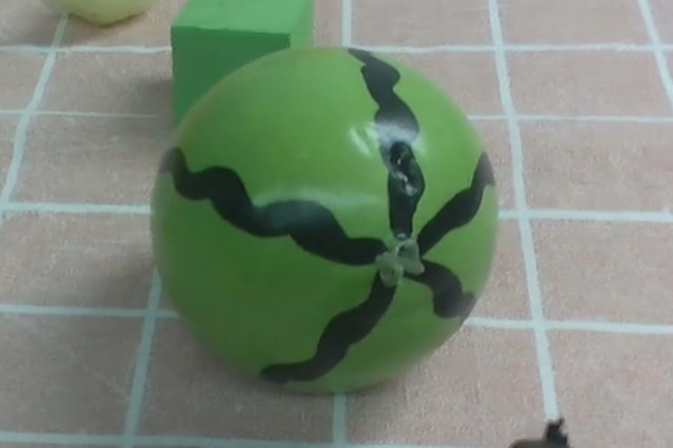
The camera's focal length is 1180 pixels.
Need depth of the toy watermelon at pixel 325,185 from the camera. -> 23.0 centimetres.
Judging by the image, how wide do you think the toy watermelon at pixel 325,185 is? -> 7.3 centimetres.
